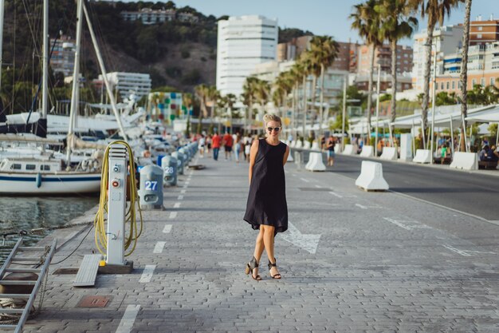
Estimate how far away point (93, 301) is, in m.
6.668
